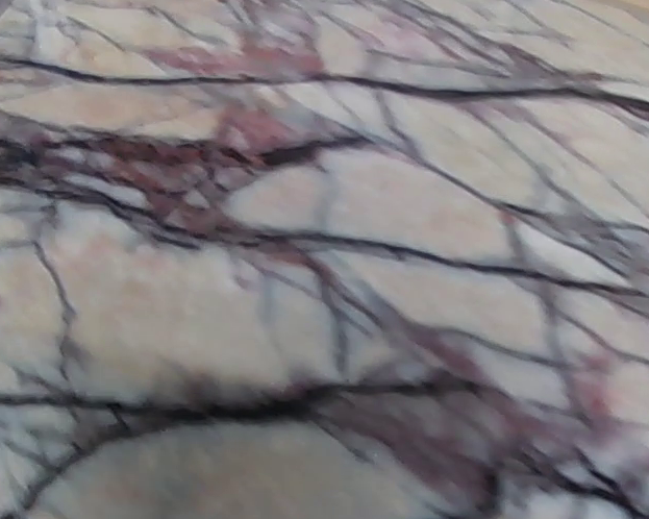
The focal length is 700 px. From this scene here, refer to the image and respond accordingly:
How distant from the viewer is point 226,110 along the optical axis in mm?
318

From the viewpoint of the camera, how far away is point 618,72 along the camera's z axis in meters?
0.364

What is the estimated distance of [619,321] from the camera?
0.268 m

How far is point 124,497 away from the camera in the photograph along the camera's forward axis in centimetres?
21.5

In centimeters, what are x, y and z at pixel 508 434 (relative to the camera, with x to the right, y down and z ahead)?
(6.6, 6.2, 23.8)

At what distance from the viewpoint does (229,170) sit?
0.298 metres

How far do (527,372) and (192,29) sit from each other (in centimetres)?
24.2

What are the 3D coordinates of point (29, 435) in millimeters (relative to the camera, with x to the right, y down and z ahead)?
(-104, 61, 224)

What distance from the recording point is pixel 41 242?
27.0cm

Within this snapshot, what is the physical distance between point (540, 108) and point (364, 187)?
0.112 m

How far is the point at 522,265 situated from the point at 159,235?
0.148 metres

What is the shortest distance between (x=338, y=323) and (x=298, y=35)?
172 millimetres

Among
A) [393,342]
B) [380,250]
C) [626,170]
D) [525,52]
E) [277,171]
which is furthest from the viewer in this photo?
[525,52]

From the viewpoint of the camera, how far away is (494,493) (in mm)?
225

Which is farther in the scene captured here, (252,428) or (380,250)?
(380,250)

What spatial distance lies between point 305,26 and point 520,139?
0.422 feet

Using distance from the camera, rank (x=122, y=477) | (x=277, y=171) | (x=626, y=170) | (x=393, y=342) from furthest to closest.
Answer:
(x=626, y=170) → (x=277, y=171) → (x=393, y=342) → (x=122, y=477)

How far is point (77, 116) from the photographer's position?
31.2 centimetres

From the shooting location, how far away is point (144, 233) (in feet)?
0.904

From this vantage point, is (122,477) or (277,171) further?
(277,171)

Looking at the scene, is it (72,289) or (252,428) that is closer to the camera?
(252,428)

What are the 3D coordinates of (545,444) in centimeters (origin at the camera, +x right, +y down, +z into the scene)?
(8.0, 6.6, 23.6)

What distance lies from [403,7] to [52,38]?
7.76 inches
